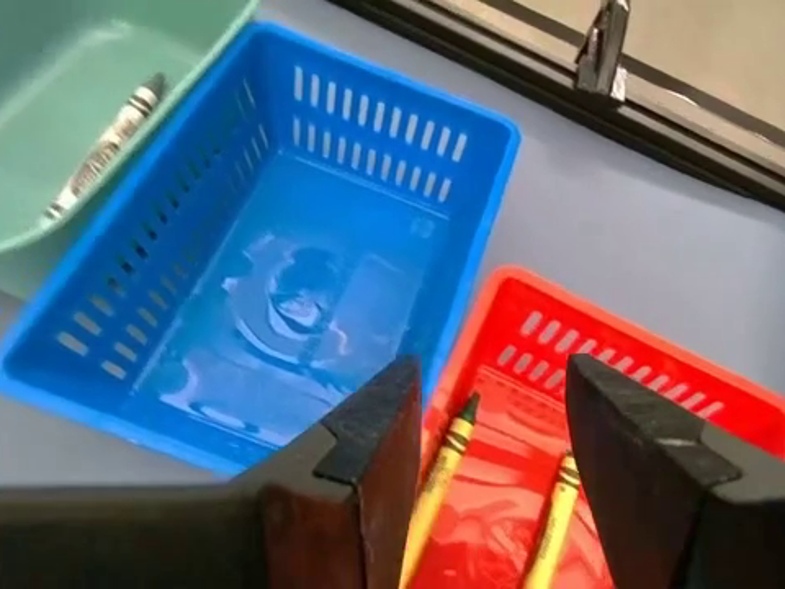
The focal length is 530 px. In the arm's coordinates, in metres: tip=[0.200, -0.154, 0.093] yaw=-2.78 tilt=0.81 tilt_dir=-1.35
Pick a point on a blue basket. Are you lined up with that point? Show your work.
Blue basket: at (269, 269)
Going straight down, the gripper lands at: (436, 453)
Error right in the image ≈ -0.070 m
Error up in the image ≈ 0.071 m
Image right, in the arm's axes = (cos(yaw), sin(yaw)) = (cos(-2.78), sin(-2.78)) = (-0.935, -0.354)
Image up, in the arm's axes = (-sin(yaw), cos(yaw)) = (0.354, -0.935)
Move = error right × image right + error up × image up = -0.070 × (-0.935, -0.354) + 0.071 × (0.354, -0.935) = (0.091, -0.042) m
Target = tip + move = (0.200, -0.154) + (0.091, -0.042) = (0.291, -0.196) m
Length of the move = √(0.091² + (-0.042)²) = 0.100 m
Lined up (within 0.02 m)? 0.100 ≥ 0.02, so no
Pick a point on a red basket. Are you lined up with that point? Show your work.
Red basket: at (533, 326)
Going straight down, the gripper lands at: (436, 453)
Error right in the image ≈ 0.031 m
Error up in the image ≈ 0.042 m
Image right, in the arm's axes = (cos(yaw), sin(yaw)) = (cos(-2.78), sin(-2.78)) = (-0.935, -0.354)
Image up, in the arm's axes = (-sin(yaw), cos(yaw)) = (0.354, -0.935)
Move = error right × image right + error up × image up = 0.031 × (-0.935, -0.354) + 0.042 × (0.354, -0.935) = (-0.014, -0.050) m
Target = tip + move = (0.200, -0.154) + (-0.014, -0.050) = (0.186, -0.204) m
Length of the move = √((-0.014)² + (-0.050)²) = 0.052 m
Lined up (within 0.02 m)? 0.052 ≥ 0.02, so no
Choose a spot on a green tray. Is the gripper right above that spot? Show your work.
Green tray: at (40, 64)
Going straight down, the gripper lands at: (436, 453)
Error right in the image ≈ -0.180 m
Error up in the image ≈ 0.159 m
Image right, in the arm's axes = (cos(yaw), sin(yaw)) = (cos(-2.78), sin(-2.78)) = (-0.935, -0.354)
Image up, in the arm's axes = (-sin(yaw), cos(yaw)) = (0.354, -0.935)
Move = error right × image right + error up × image up = -0.180 × (-0.935, -0.354) + 0.159 × (0.354, -0.935) = (0.225, -0.085) m
Target = tip + move = (0.200, -0.154) + (0.225, -0.085) = (0.425, -0.239) m
Length of the move = √(0.225² + (-0.085)²) = 0.241 m
Lined up (within 0.02 m)? 0.241 ≥ 0.02, so no
